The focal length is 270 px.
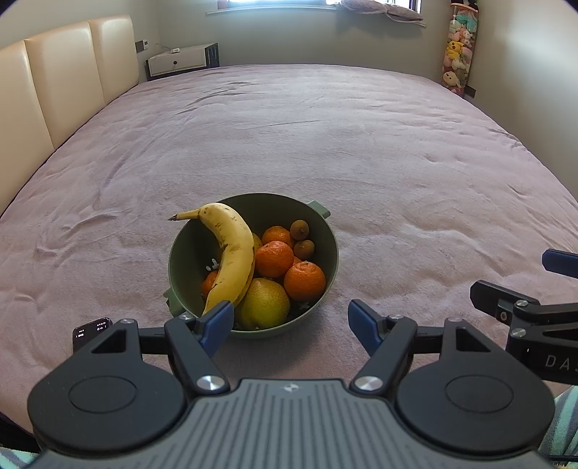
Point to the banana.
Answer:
(231,260)

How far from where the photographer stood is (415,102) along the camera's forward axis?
36.02 inches

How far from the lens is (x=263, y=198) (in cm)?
36.1

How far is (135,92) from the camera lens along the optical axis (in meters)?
1.14

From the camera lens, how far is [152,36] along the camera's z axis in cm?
146.7

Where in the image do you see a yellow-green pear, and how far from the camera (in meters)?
(266, 307), 0.273 meters

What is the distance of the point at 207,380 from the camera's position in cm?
6.2

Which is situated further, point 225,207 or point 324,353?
point 225,207

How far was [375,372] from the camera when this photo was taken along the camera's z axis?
2.59 inches

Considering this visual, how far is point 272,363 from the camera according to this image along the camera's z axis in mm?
281

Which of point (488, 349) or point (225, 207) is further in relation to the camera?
point (225, 207)

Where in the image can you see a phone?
(92, 334)

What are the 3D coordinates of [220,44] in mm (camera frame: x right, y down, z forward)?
(-592, -1651, 1755)

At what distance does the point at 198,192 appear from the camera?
49.0 cm

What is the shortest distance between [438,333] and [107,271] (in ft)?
1.45

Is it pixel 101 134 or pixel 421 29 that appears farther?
pixel 421 29

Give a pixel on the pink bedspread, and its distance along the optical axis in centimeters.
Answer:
(325, 144), 61.6 centimeters

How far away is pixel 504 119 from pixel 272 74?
1865mm

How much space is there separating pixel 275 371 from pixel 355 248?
0.21 metres

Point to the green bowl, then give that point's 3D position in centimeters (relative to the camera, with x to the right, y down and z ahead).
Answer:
(188, 235), at (-13.0, -0.8, 32.5)

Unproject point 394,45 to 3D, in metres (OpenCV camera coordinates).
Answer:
(0.920, -1.738, 1.792)

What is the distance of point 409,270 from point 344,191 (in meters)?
0.20
